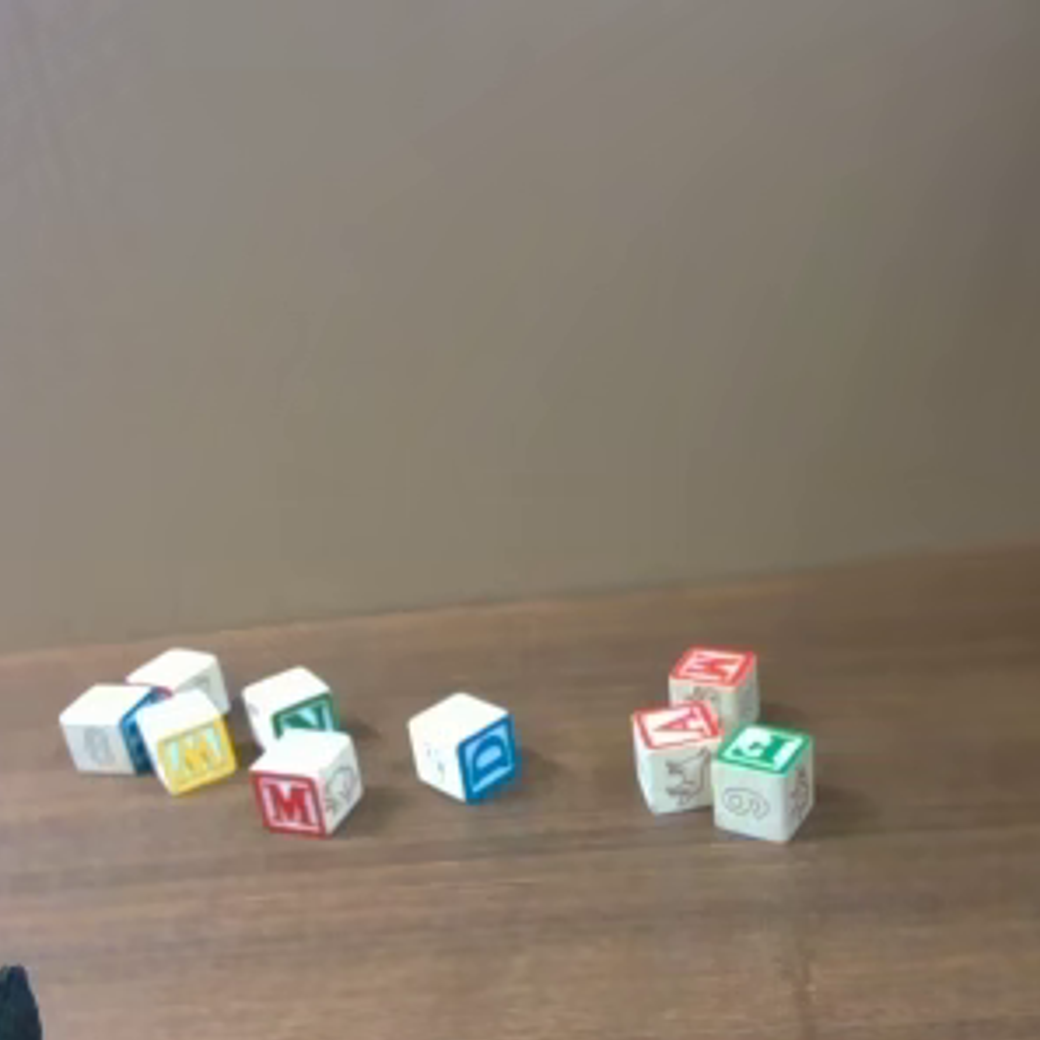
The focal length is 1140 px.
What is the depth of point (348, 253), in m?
0.563
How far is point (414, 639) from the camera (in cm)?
61.1
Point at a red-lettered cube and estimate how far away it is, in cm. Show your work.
Pixel: (306, 782)
Endpoints: (253, 782), (358, 782)
Size in pixels = 358 - 253 = 105 px
True size ~ 4.1 cm
Distance from the camera = focal length * true size / size in pixels = 1140 * 4.1 / 105 = 44.5 cm
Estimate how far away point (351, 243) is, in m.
0.562
